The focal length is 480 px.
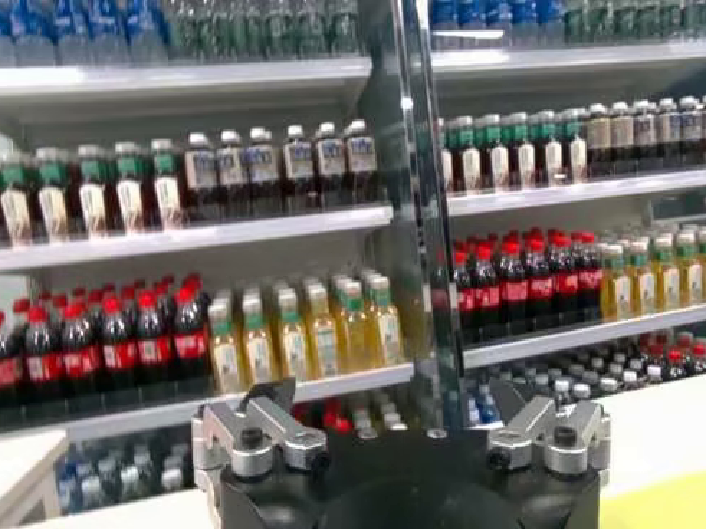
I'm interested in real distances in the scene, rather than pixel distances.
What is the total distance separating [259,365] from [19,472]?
1.540 ft

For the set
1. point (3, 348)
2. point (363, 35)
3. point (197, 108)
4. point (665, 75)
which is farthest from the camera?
point (665, 75)

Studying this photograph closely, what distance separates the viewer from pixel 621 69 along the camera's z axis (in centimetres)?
126.3

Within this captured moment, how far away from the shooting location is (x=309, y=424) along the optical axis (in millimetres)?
1101

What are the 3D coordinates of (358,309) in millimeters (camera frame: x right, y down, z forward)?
(14, 103, 1073)

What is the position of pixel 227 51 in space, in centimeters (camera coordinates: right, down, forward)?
(-26.9, -45.9, 103.1)

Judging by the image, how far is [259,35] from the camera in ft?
3.442

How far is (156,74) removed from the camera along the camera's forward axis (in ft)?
3.253

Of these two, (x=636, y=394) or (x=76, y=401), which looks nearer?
(x=636, y=394)

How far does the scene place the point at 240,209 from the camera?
1.035m

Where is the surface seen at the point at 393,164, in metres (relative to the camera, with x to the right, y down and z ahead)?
(0.088, -0.215, 1.025)

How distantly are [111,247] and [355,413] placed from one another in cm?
67.7

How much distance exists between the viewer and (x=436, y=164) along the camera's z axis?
37.66 inches

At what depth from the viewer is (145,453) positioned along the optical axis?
1.069 meters

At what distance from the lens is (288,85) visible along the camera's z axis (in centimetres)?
108.9

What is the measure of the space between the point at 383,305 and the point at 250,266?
42.8cm

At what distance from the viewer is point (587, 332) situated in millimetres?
1136

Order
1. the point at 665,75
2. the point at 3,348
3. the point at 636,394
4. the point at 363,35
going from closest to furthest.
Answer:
1. the point at 636,394
2. the point at 3,348
3. the point at 363,35
4. the point at 665,75

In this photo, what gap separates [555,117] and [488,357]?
0.626 m

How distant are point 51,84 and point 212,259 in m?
0.527

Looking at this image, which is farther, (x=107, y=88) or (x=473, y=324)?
(x=473, y=324)

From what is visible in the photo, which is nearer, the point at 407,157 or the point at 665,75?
the point at 407,157

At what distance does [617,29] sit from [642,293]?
69.3 centimetres
